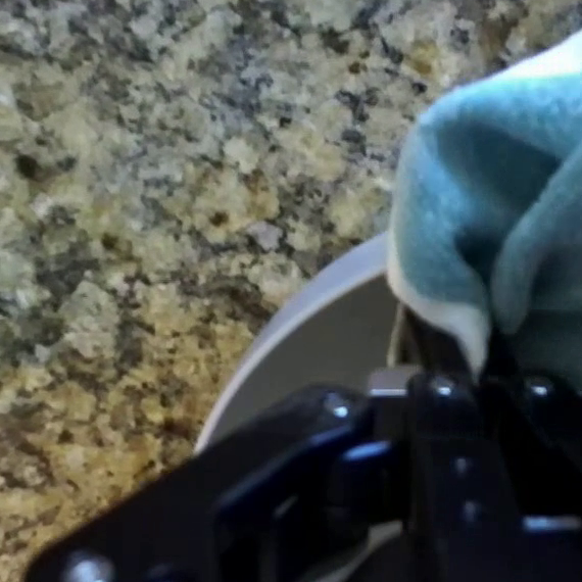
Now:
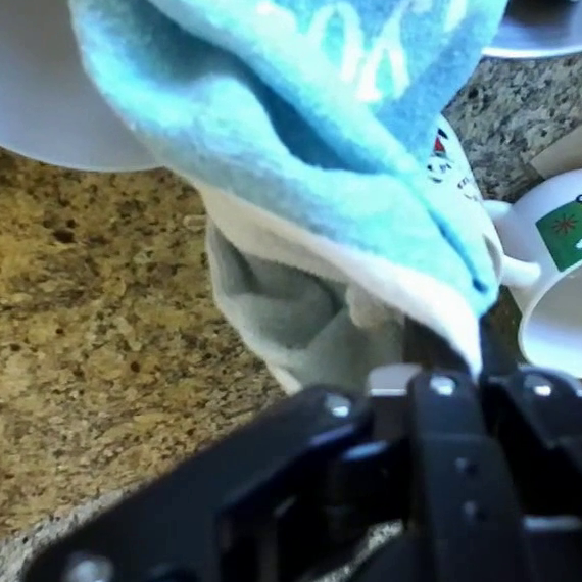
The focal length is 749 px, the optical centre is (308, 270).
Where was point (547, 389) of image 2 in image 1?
on the gripper
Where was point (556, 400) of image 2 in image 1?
on the gripper
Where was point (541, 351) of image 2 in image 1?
out of view
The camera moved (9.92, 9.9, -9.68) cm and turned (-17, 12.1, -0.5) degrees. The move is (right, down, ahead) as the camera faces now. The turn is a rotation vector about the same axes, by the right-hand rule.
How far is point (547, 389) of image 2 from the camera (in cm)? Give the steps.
Match in image 1: it moves with the camera, so can't triangulate
Depth by eye ≈ 12.6 cm
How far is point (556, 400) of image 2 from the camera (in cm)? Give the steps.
Match in image 1: it moves with the camera, so can't triangulate
Depth by eye ≈ 12.3 cm
